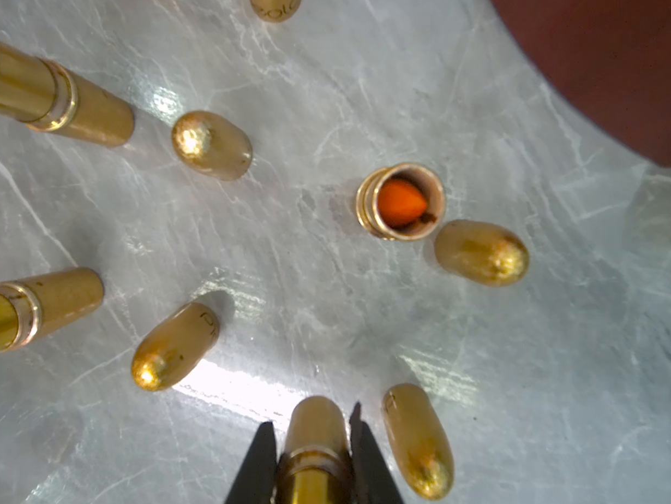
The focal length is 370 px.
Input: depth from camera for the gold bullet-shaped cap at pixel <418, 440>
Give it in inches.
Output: 4
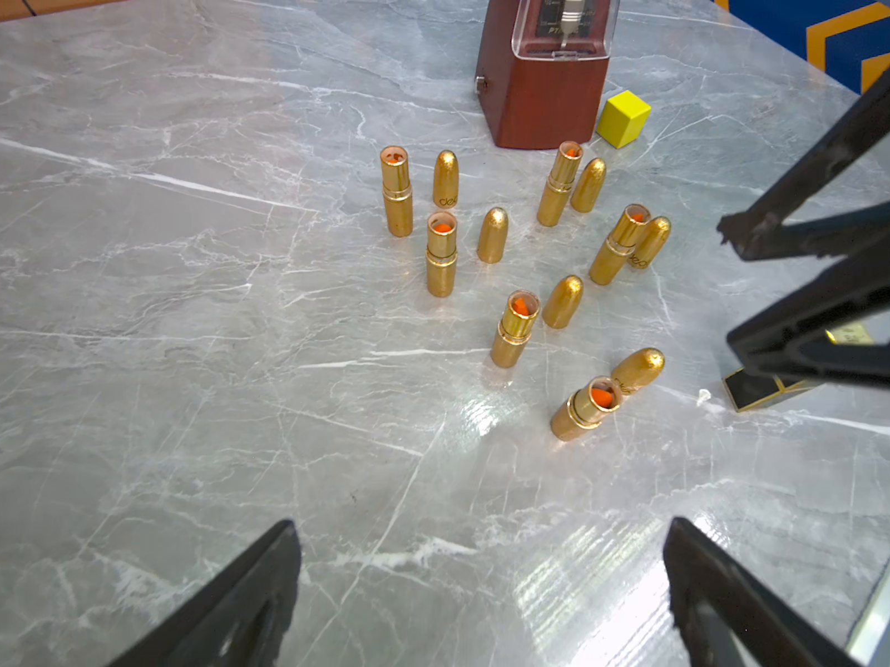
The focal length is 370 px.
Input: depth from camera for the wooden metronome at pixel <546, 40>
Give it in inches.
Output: 11
